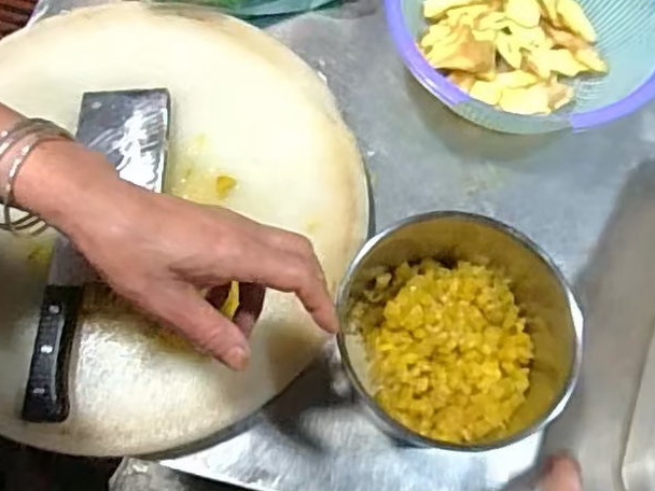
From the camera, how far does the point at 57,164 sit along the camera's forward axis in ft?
1.118

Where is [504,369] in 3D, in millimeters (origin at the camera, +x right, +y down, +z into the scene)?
(129, 90, 513)

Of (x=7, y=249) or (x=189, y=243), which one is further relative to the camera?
(x=7, y=249)

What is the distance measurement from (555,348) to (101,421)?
336 millimetres

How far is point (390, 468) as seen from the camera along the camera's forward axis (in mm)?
524

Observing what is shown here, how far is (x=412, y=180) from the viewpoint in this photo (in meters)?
0.614

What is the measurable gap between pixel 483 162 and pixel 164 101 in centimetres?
28.3

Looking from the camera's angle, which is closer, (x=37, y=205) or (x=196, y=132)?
(x=37, y=205)

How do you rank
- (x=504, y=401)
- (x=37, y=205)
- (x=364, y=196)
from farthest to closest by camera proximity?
1. (x=364, y=196)
2. (x=504, y=401)
3. (x=37, y=205)

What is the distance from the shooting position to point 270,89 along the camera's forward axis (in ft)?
1.969

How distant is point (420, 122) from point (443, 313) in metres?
0.196

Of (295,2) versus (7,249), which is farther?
(295,2)

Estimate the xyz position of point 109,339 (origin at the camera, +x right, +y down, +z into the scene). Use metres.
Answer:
(-0.160, 0.069, 0.506)

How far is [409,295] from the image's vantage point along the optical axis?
1.745ft

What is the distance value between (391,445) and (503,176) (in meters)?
0.251

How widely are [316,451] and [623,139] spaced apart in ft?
1.259

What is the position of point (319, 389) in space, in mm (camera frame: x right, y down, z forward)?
(-7, 112, 543)

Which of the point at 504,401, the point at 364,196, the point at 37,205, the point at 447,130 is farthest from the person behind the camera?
the point at 447,130

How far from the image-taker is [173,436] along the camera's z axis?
19.78 inches

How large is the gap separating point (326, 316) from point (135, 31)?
14.50 inches

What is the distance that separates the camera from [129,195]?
0.347 metres

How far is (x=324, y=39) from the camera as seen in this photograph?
2.153 ft

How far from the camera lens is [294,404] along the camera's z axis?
1.763 feet
